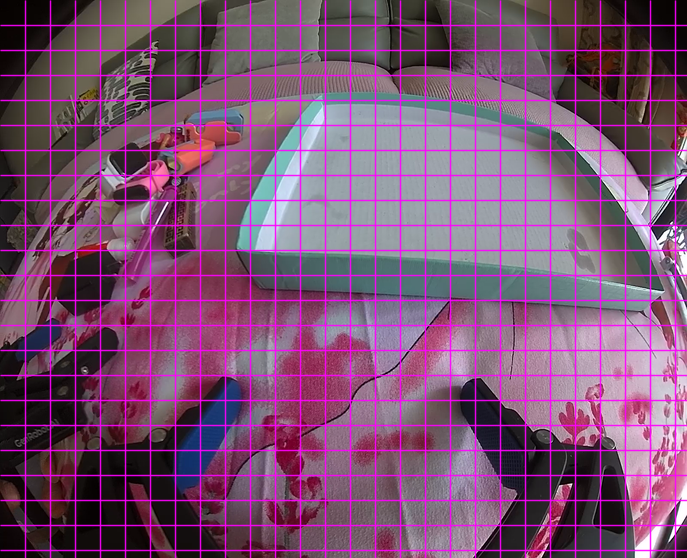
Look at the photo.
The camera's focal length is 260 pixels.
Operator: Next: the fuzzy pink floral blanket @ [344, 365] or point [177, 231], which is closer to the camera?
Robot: Closer: the fuzzy pink floral blanket @ [344, 365]
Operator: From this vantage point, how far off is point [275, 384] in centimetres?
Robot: It's about 10.6 cm away.
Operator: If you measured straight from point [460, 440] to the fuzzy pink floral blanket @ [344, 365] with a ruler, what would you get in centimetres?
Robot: About 6.0 cm.
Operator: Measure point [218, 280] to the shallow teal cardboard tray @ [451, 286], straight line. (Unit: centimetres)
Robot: That's roughly 12.4 cm.
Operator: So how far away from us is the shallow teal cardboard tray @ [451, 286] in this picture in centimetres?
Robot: About 11.5 cm.
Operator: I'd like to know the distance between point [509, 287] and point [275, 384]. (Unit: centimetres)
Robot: Approximately 11.7 cm.
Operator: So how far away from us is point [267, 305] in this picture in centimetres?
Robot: 12.8 cm or so.
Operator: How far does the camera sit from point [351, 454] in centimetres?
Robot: About 9.1 cm from the camera.
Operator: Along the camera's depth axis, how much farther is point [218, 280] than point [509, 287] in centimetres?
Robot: I'd say 2.8 cm.
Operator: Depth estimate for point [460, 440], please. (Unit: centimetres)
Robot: Point [460, 440] sits about 9.1 cm away.
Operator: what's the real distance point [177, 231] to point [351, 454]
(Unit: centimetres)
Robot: Close to 17.0 cm.
